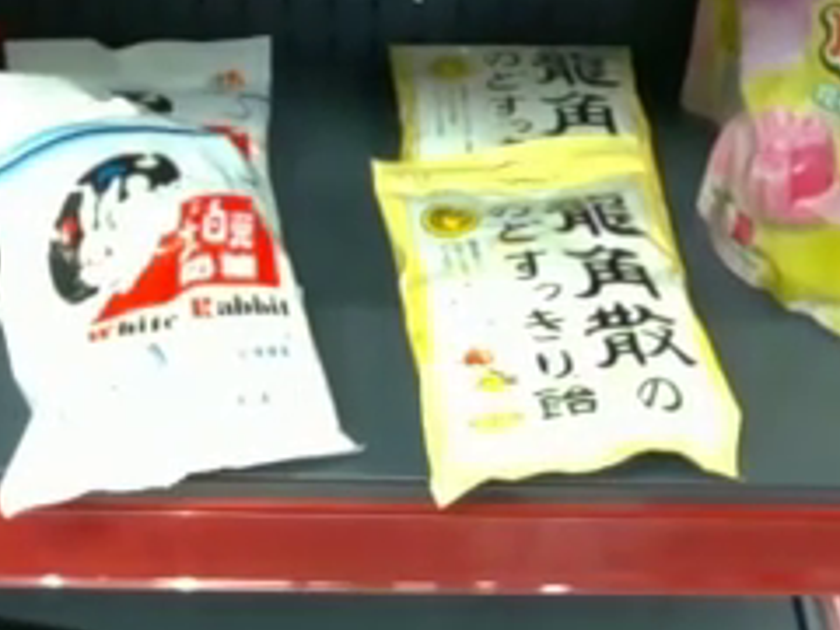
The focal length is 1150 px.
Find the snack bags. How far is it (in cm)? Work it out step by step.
Location: (558, 309)
Edges: (415, 348), (687, 296)
Size in the image = sqrt((687 - 415)^2 + (348 - 296)^2) = 277 px
Physical size: about 12.1 cm
Depth = focal length * physical size / size in the image = 1150 * 12.1 / 277 = 50.2 cm
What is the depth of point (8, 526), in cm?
45.1
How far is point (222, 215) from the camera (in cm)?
47.8
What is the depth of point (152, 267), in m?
0.472
